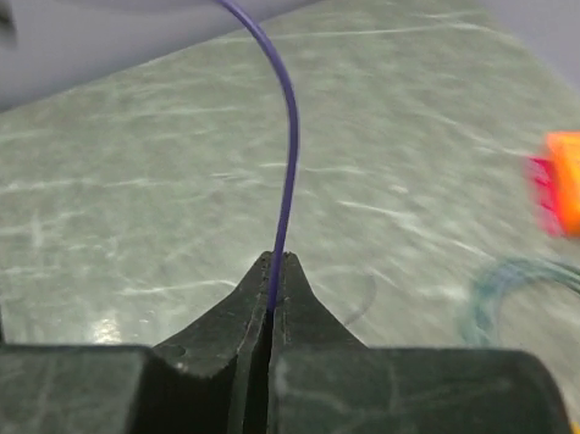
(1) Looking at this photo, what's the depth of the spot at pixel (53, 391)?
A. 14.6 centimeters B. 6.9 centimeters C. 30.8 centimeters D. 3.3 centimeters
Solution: D.
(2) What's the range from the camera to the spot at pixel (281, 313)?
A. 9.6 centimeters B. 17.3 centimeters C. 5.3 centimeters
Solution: A.
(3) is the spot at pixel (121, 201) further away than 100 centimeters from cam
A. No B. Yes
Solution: A.
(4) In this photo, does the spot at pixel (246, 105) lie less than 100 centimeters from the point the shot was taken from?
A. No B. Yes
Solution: B.
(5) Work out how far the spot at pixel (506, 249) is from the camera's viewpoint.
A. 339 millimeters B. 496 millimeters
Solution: B.
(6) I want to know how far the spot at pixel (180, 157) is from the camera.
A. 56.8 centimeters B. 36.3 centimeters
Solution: A.
